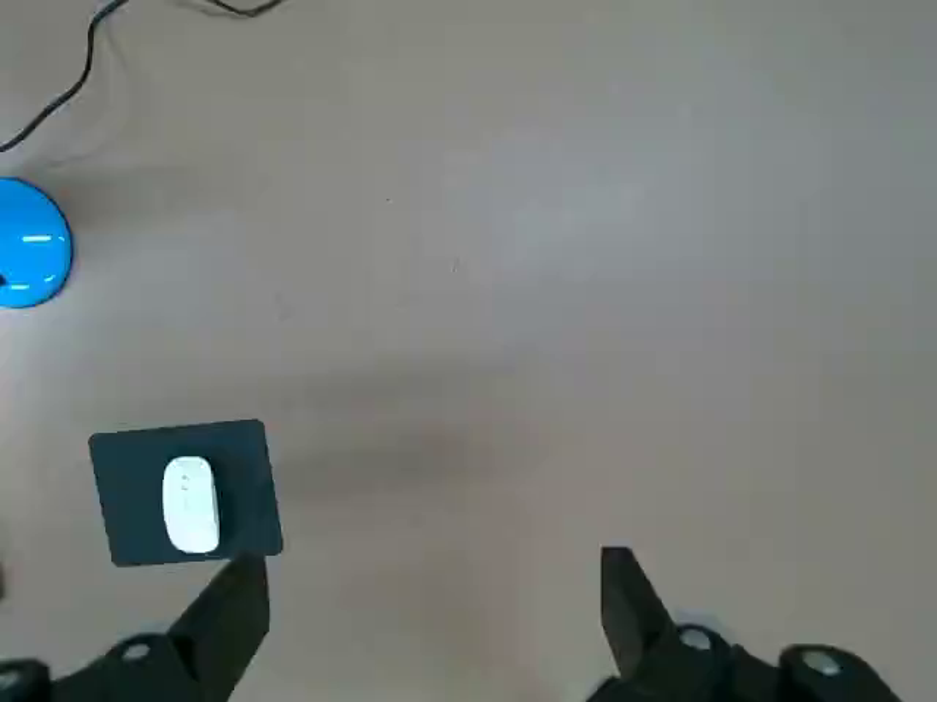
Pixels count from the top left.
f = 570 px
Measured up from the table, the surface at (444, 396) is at 0.0 cm.
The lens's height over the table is 63.0 cm.
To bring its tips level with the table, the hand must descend 48.3 cm.
